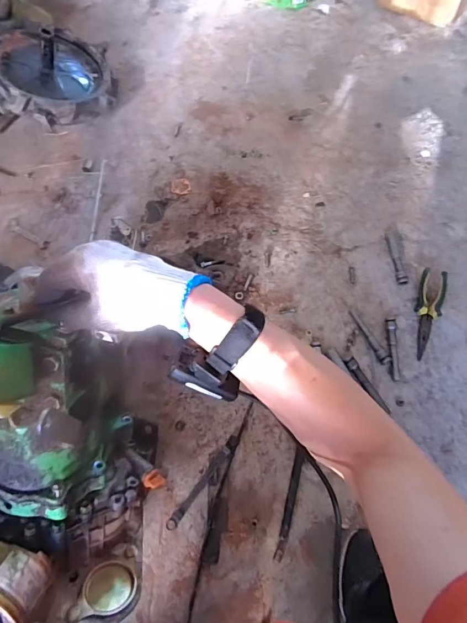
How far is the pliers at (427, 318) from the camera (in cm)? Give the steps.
Opposite edges: (446, 271), (418, 360)
True size parallel to the image plane: about 19.4 cm
Apparent size = sqrt((446 - 418)^2 + (360 - 271)^2) = 93 px
Focal length: about 400 px
Distance from the camera = focal length * true size / apparent size = 400 * 19.4 / 93 = 83.4 cm
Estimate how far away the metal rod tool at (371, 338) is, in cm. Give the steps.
Opposite edges: (349, 312), (388, 363)
True size parallel to the image plane: about 13.4 cm
Apparent size = sqrt((388 - 349)^2 + (363 - 312)^2) = 64 px
Distance from the camera = focal length * true size / apparent size = 400 * 13.4 / 64 = 83.8 cm
